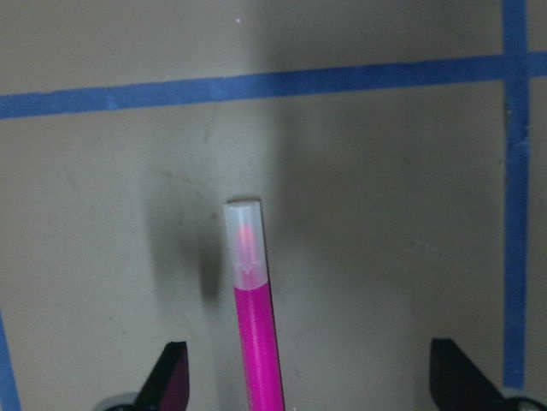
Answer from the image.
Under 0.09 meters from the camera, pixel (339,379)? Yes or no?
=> no
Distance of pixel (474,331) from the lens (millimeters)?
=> about 169 millimeters
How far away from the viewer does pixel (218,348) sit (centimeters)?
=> about 17.3 centimeters
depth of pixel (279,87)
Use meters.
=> about 0.153 meters
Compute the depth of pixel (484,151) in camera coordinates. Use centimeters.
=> about 15.5 centimeters
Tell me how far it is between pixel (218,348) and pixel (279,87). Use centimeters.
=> about 11.3 centimeters
